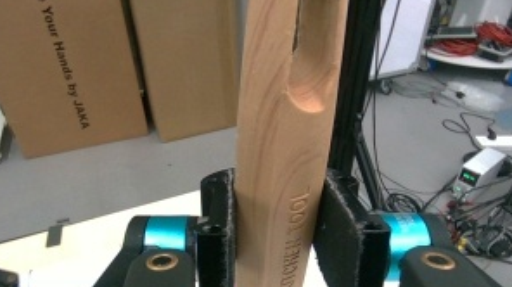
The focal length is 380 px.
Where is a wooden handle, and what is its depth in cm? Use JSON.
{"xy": [274, 208], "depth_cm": 9.3}
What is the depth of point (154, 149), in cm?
186.4
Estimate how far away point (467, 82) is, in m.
2.28
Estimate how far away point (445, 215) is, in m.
1.43
